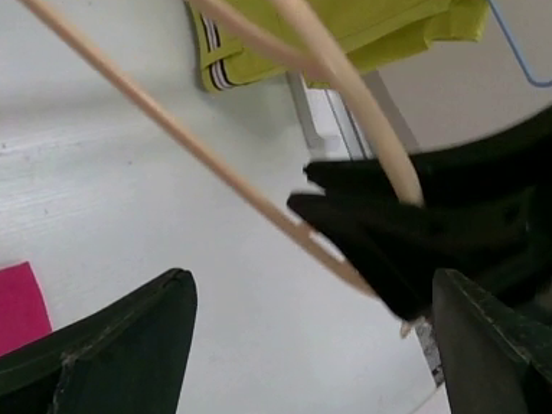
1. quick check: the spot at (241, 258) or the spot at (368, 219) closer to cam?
the spot at (368, 219)
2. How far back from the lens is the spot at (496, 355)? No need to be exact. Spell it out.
three inches
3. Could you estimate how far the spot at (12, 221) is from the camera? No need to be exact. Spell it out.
eighteen inches
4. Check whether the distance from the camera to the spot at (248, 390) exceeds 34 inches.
no
